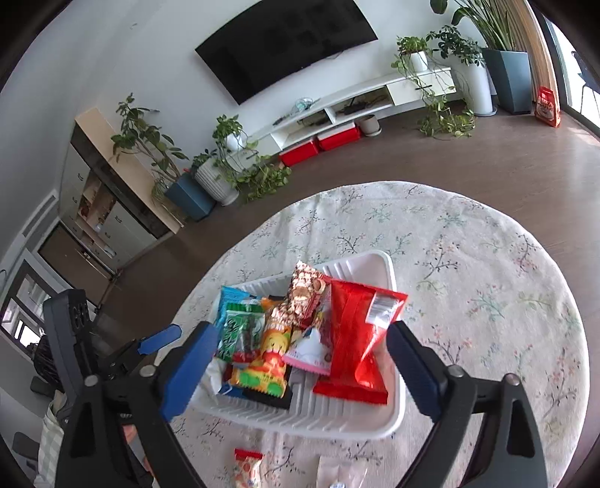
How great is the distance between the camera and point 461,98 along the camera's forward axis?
1.181 metres

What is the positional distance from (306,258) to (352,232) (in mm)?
81

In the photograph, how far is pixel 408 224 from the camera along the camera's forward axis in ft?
0.959

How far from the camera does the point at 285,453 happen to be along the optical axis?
179 mm

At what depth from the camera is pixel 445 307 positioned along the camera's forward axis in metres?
0.199

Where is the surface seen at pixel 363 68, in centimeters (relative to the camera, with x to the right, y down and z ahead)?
(52.1, -159.0, 135.5)

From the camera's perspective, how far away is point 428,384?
64mm

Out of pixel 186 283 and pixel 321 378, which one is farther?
pixel 186 283

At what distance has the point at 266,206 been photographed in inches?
69.73

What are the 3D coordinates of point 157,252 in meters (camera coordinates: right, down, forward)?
(-2.072, -0.116, 2.848)

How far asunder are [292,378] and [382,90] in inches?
78.00

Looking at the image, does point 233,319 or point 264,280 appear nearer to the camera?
point 233,319

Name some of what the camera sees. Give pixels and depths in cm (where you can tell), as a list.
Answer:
- patterned red-and-gold packet (304, 293): 25.5 cm
- red-topped packet (248, 467)
- pink packet (311, 347): 20.7 cm
- pale clear packet (339, 475)
- orange packet (268, 357): 19.9 cm
- floral cloth (469, 263): 20.9 cm

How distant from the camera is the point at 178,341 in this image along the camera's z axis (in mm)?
408

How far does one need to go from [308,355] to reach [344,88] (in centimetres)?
208.5

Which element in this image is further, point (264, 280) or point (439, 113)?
point (439, 113)

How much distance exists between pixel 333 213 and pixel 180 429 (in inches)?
18.02

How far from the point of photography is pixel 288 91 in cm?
162.2
